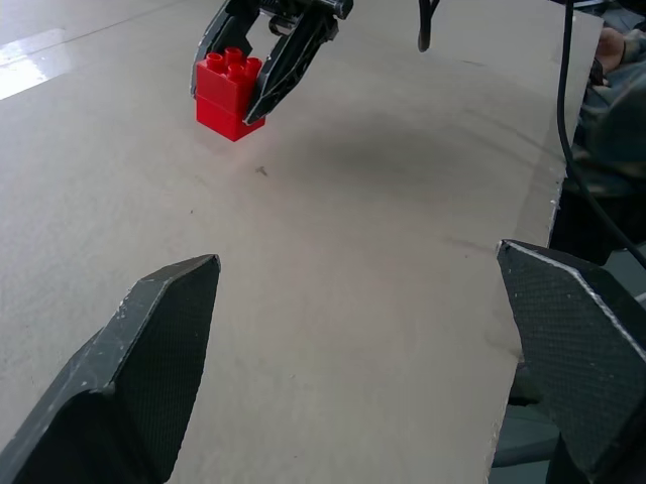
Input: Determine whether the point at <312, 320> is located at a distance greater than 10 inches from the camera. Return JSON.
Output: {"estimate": false}
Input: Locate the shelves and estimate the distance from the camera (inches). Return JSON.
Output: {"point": null, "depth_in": null}
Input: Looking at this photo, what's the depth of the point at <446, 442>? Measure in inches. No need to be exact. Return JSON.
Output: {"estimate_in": 6}
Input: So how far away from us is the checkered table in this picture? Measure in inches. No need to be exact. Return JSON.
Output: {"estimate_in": null}
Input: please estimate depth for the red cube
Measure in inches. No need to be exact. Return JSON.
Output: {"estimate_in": 9}
